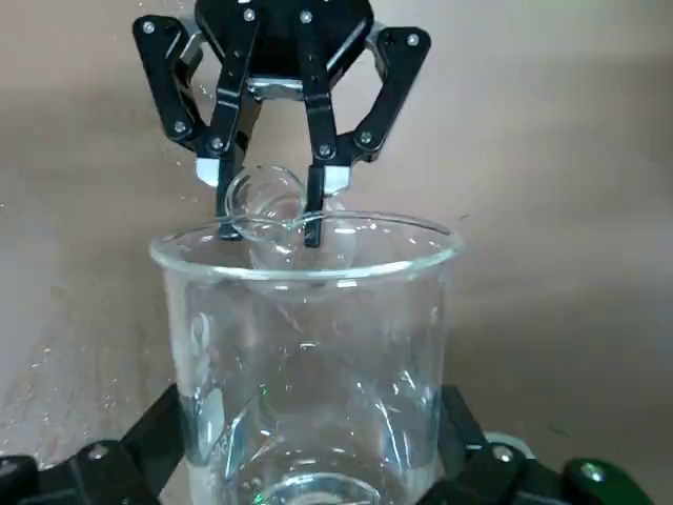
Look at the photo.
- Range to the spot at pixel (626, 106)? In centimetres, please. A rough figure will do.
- It's about 43cm away.
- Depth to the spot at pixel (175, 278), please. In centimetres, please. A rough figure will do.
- 16cm or so.
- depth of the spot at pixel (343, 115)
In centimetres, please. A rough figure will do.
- 38cm from the camera.
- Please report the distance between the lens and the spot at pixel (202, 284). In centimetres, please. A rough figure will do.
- I'd say 16cm.
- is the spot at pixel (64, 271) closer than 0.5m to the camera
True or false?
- true
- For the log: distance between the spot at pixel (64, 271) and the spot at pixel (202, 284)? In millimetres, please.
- Somewhere around 240mm.
